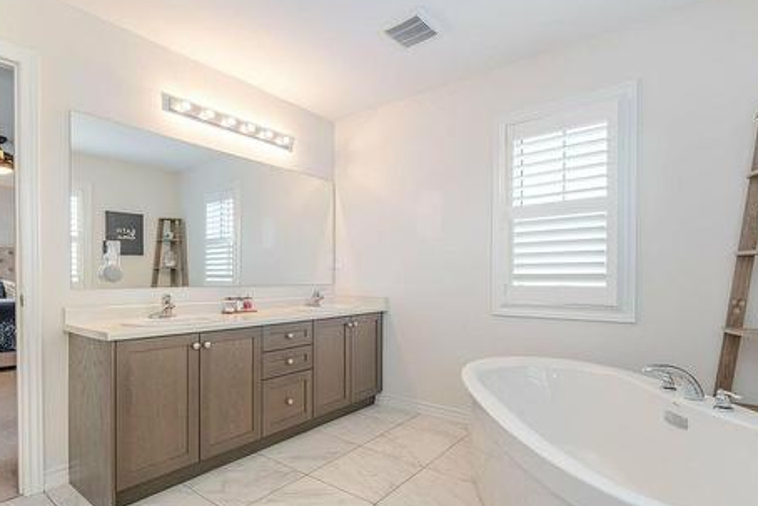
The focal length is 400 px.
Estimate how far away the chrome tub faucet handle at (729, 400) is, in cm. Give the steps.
Edges: (713, 398), (741, 398)
True span ≈ 11.3 cm
Span in the image = 741 - 713 = 28 px
Distance from the camera = focal length * true span / span in the image = 400 * 11.3 / 28 = 161.4 cm
